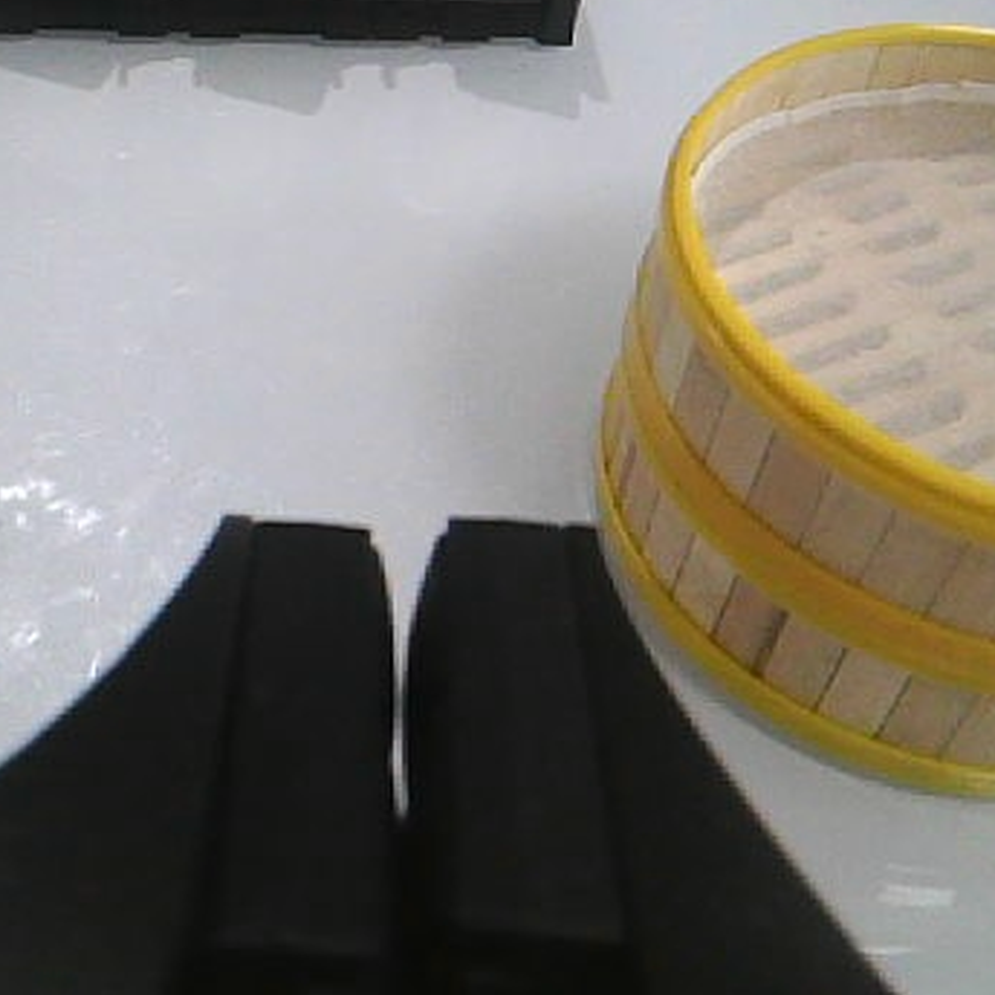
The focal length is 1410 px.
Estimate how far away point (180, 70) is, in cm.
64.5
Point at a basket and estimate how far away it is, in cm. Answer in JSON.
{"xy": [828, 487], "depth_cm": 36.5}
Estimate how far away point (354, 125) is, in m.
0.63
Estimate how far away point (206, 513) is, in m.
0.47
